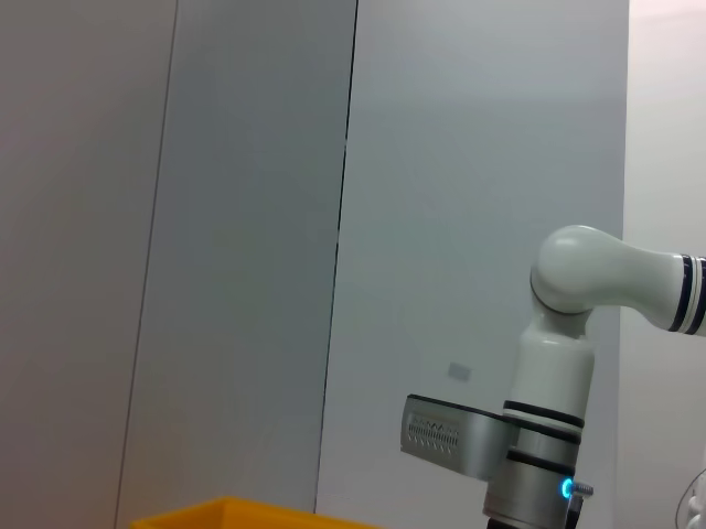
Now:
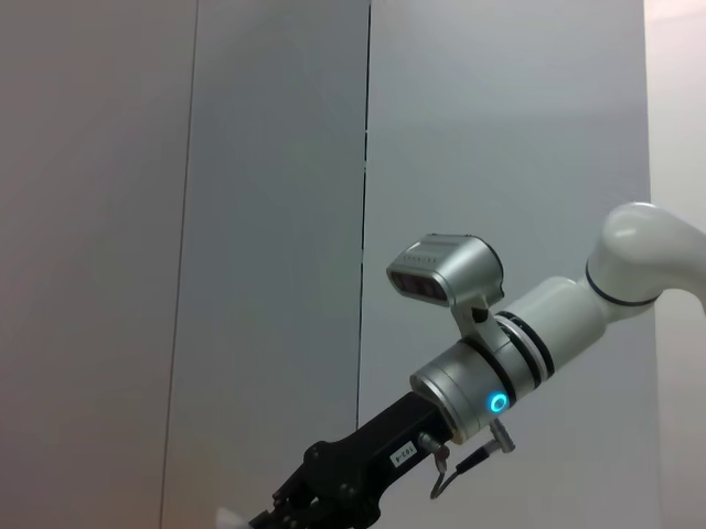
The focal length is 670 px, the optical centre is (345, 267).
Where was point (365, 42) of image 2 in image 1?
[351, 20]
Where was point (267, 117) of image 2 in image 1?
[247, 89]
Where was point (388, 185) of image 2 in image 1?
[368, 166]
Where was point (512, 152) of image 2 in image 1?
[491, 138]
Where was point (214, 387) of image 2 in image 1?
[182, 357]
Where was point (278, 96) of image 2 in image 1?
[259, 69]
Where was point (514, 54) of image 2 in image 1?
[498, 40]
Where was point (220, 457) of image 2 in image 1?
[185, 427]
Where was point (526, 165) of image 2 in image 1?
[505, 152]
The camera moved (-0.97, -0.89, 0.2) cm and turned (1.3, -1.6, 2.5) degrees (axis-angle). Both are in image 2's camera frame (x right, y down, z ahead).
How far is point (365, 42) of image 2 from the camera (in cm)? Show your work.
Same point in image 1: (351, 20)
Lens distortion: small
Corrected for the turn = (351, 20) rotated by (-1.3, 1.6, -2.5) degrees = (359, 37)
Shift in x = 359 − 365 = -6 px, too small to triangulate
Depth ≈ 105.3 cm
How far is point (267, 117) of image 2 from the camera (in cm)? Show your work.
Same point in image 1: (247, 89)
Lens distortion: small
Corrected for the turn = (247, 89) rotated by (-1.3, 1.6, -2.5) degrees = (259, 110)
Shift in x = 259 − 267 = -8 px, too small to triangulate
Depth ≈ 79.8 cm
